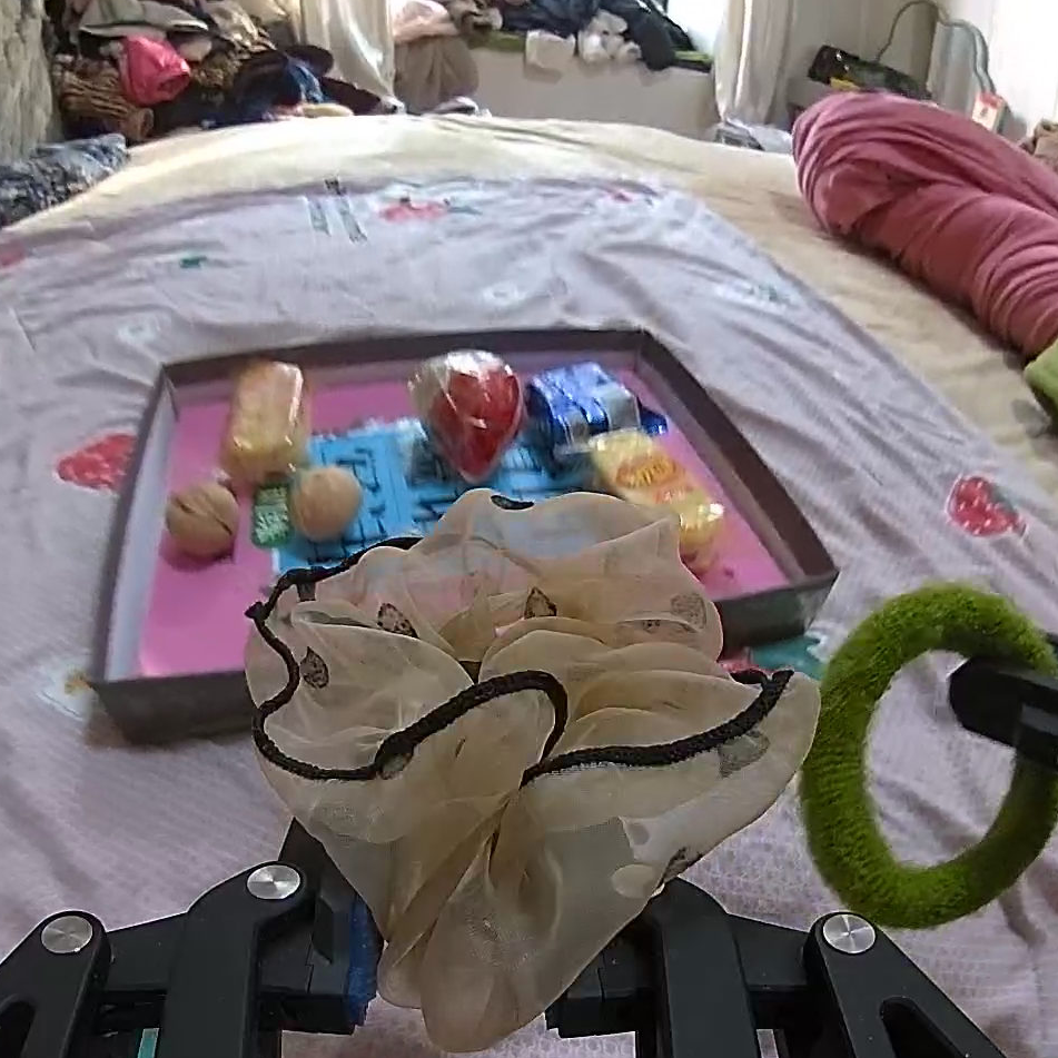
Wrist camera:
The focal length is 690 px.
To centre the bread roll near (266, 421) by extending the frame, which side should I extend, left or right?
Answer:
left
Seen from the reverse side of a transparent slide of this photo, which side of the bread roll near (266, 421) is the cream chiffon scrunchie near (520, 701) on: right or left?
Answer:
left
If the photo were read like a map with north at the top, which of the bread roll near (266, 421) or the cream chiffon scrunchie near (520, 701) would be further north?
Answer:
the bread roll
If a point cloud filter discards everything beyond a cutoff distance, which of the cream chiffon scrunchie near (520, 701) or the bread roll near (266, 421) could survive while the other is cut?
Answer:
the cream chiffon scrunchie
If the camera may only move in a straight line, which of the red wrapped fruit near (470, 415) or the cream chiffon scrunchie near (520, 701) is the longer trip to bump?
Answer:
the red wrapped fruit
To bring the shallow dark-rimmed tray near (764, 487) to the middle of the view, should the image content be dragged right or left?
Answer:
left
